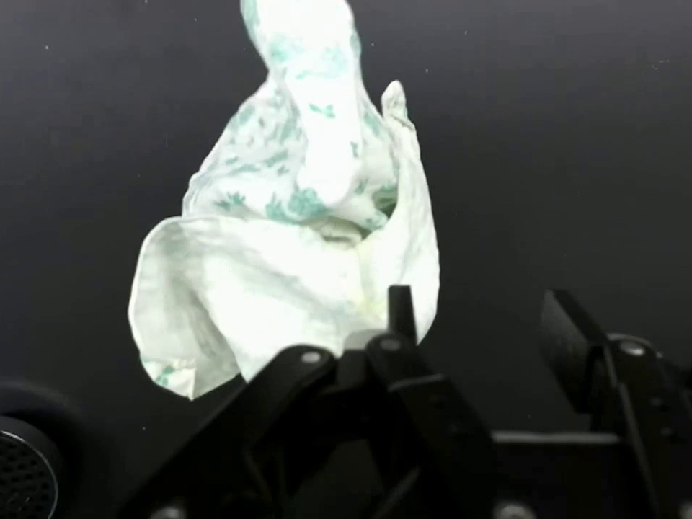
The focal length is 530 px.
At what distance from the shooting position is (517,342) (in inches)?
15.48

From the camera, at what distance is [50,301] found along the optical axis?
36.9 centimetres

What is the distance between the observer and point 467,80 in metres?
0.347

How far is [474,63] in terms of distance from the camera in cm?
34.5

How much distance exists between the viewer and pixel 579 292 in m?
0.385

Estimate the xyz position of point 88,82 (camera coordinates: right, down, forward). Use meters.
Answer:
(-0.157, -0.108, 0.337)

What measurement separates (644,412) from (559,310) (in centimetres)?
6.4

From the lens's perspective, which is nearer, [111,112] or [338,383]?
[338,383]

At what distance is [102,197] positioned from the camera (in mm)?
354

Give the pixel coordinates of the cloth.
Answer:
(296, 267)

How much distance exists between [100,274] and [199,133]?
0.116 meters

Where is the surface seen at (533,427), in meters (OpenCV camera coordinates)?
(0.150, 0.134, 0.411)

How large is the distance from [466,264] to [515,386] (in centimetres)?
10.8

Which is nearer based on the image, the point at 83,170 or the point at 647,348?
the point at 647,348

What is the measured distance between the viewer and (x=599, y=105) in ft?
1.164

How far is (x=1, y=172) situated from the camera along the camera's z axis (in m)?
0.347

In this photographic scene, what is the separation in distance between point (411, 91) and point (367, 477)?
290 millimetres

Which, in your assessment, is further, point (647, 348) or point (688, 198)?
point (688, 198)
